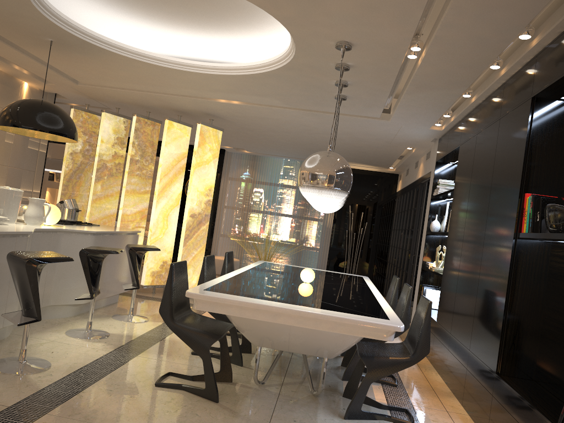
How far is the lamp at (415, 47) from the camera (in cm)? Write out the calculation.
Edge pixels: (420, 35), (408, 58)
Real size ~ 20.2 cm
Apparent size = sqrt((420 - 408)**2 + (58 - 35)**2) = 26 px
Focal length ~ 490 px
Distance from the camera = focal length * real size / apparent size = 490 * 20.2 / 26 = 380.7 cm
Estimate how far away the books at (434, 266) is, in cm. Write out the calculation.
Edge pixels: (426, 264), (443, 268)
Real size ~ 22.7 cm
Apparent size = sqrt((443 - 426)**2 + (268 - 264)**2) = 17 px
Distance from the camera = focal length * real size / apparent size = 490 * 22.7 / 17 = 654.3 cm
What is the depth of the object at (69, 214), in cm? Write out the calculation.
Edge pixels: (60, 210), (80, 211)
Real size ~ 23.6 cm
Apparent size = sqrt((80 - 60)**2 + (211 - 210)**2) = 20 px
Distance from the camera = focal length * real size / apparent size = 490 * 23.6 / 20 = 578.2 cm
